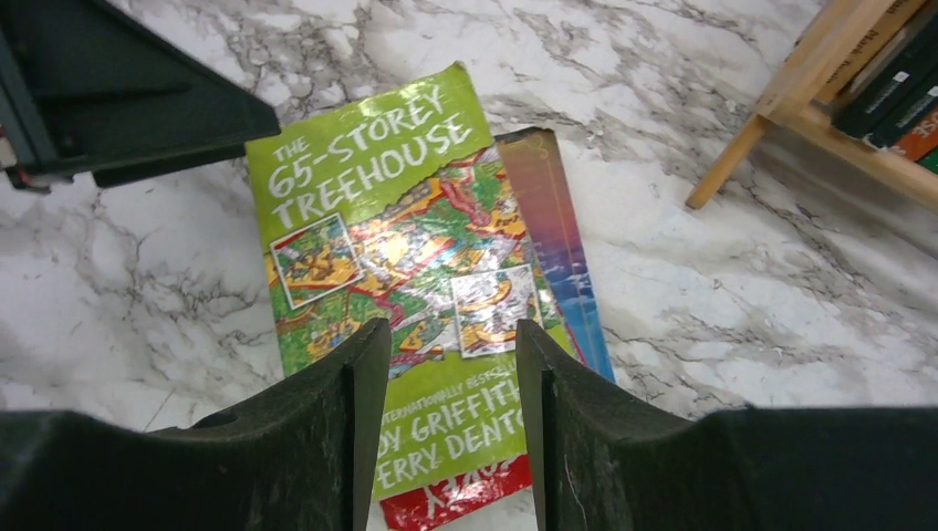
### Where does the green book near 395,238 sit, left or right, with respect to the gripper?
left

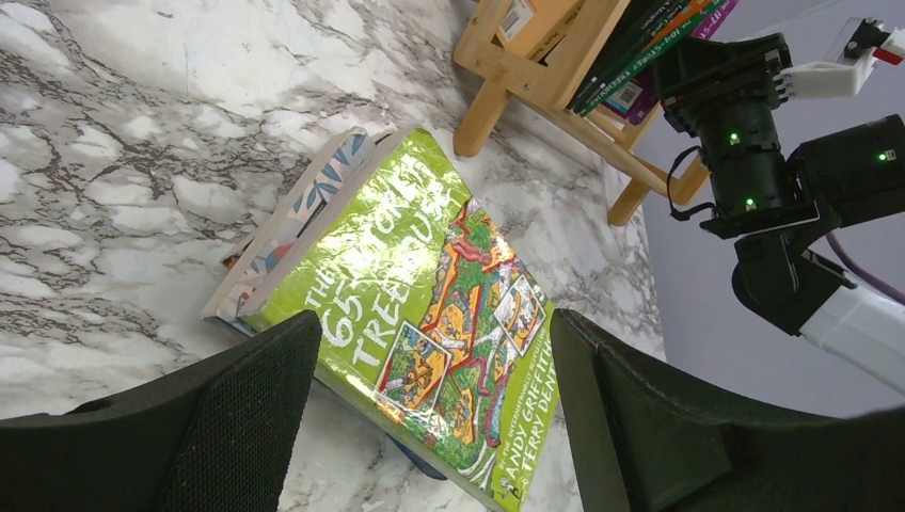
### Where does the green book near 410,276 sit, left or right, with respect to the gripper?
left

